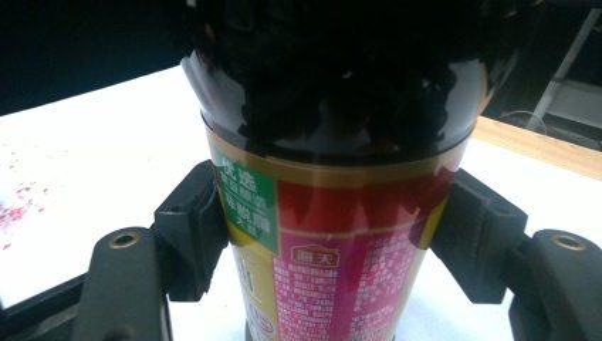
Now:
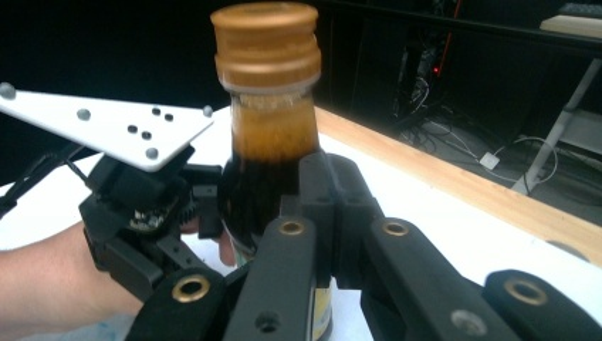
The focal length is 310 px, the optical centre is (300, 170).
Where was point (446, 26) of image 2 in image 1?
out of view
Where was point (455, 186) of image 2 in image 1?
[494, 139]
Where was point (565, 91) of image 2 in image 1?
[554, 60]
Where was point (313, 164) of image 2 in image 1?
moved
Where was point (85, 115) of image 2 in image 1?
moved
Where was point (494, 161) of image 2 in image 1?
hidden
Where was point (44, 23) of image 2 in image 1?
out of view
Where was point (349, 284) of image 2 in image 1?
on the gripper
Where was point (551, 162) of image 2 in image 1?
hidden
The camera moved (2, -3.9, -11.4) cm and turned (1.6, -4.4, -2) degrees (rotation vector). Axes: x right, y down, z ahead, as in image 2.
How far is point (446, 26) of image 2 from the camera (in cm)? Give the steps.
Match in image 1: out of view, so can't triangulate
Depth ≈ 93.8 cm
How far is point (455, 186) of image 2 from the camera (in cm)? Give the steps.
Match in image 1: (494, 139)
Lens distortion: small
With the camera's turn undone = (494, 139) rotated by (-1.6, 4.4, 2) degrees = (529, 154)
Shift in x = 529 − 455 = 74 px
Pixels from centre = 529 − 300 = 229 px
Depth = (focal length × move right − pixels from centre × move ahead) / shift = (310 × 2 − 229 × (-11.4)) / 74 = (620 − (-2610.6)) / 74 = 3230.6 / 74 = 43.7 cm
